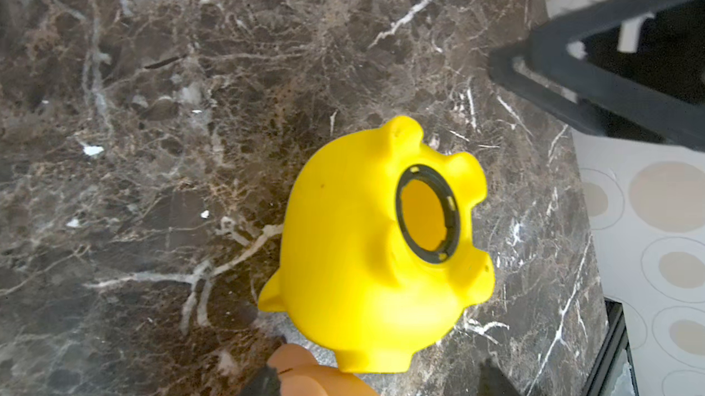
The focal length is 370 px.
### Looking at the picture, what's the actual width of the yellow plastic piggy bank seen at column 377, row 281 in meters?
0.101 meters.

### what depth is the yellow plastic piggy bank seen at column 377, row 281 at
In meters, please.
0.157 meters.

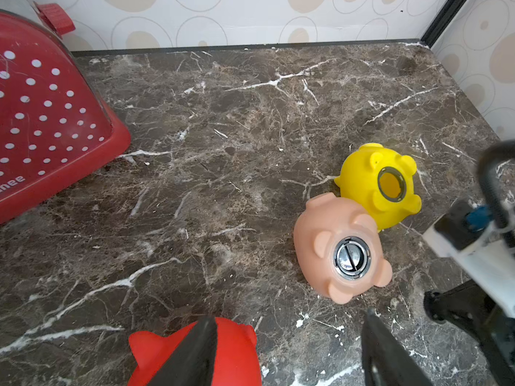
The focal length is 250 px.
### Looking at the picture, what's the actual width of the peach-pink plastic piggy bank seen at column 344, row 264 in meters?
0.096 meters.

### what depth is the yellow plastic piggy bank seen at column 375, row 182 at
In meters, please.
0.321 meters.

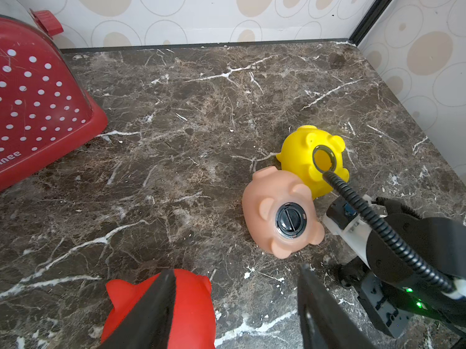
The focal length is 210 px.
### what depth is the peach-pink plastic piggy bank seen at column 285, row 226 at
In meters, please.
0.276 meters.

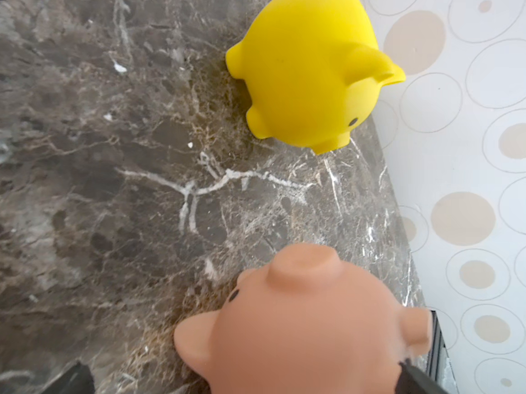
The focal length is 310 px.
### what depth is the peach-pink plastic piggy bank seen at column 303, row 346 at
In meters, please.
0.119 meters.

